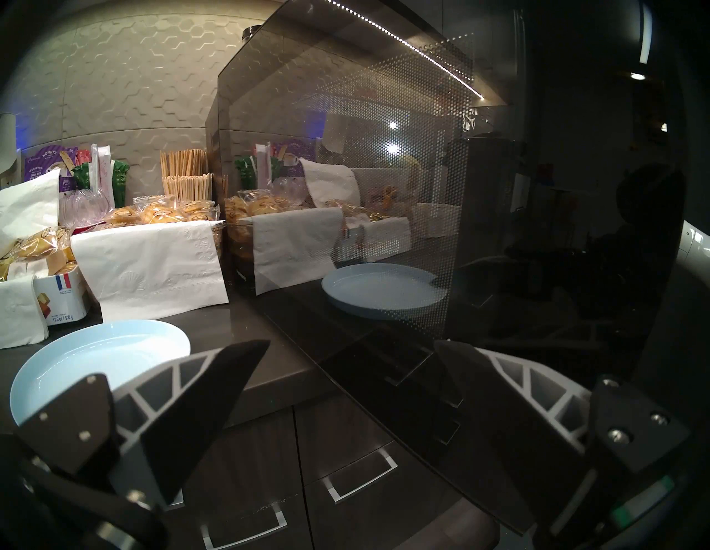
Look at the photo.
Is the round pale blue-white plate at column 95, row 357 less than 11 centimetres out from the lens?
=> no
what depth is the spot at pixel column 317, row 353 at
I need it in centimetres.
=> 23.0 centimetres
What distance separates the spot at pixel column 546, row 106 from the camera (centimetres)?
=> 8.4 centimetres
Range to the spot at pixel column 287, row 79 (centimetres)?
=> 18.9 centimetres
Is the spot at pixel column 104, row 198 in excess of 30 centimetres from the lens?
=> yes
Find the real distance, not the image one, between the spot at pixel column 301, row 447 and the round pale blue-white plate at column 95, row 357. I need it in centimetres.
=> 24.8 centimetres
